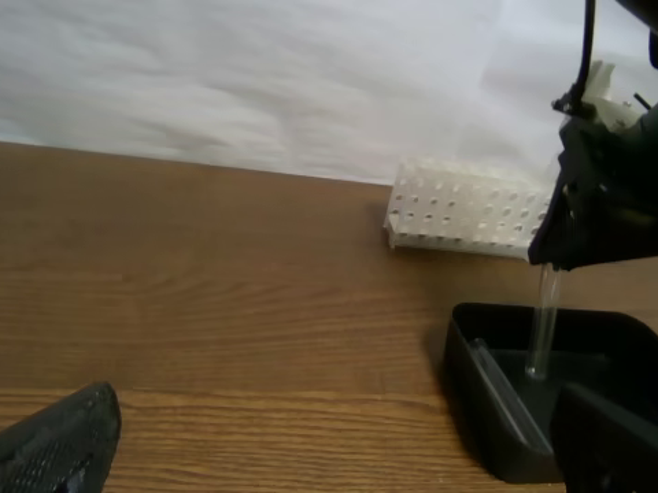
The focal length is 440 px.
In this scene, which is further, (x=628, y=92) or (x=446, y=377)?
(x=628, y=92)

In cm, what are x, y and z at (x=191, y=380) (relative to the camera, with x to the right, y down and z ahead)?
(-9.5, 9.2, 30.5)

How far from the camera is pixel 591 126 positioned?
27.7cm

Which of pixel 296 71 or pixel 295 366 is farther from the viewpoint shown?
pixel 296 71

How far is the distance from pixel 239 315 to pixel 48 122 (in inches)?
16.32

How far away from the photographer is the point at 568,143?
0.912ft

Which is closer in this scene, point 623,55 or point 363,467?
point 363,467

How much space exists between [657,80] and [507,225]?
352 millimetres

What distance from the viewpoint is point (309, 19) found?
53.3 centimetres

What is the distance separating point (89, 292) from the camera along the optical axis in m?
0.361

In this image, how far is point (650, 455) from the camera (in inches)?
2.66

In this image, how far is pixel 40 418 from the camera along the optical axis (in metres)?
0.076

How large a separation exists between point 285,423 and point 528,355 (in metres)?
0.211

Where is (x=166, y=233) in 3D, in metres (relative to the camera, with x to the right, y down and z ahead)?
(-0.165, -0.013, 0.451)

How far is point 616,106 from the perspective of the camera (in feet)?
0.961

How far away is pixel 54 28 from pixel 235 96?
0.216 meters

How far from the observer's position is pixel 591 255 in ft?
0.891
